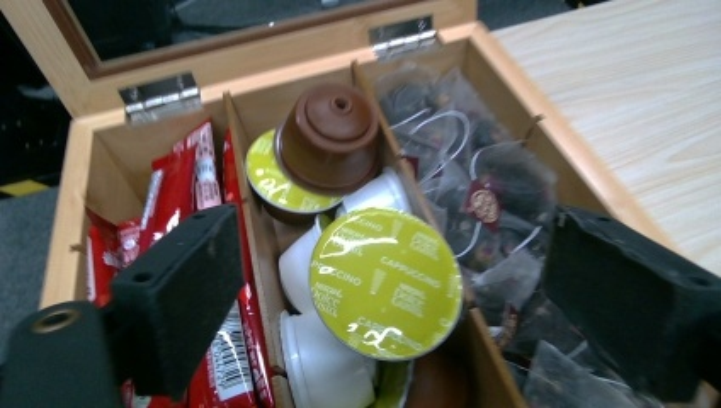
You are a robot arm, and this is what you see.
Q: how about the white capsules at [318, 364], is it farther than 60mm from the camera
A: Yep
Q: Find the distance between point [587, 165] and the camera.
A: Its depth is about 155mm.
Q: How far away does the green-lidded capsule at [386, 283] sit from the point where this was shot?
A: 123mm.
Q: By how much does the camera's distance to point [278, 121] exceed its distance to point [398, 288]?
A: That's about 90mm.
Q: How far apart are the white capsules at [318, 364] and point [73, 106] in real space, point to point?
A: Best guess: 180mm.
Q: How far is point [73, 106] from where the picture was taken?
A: 189mm, roughly.
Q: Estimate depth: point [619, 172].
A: About 242mm from the camera.
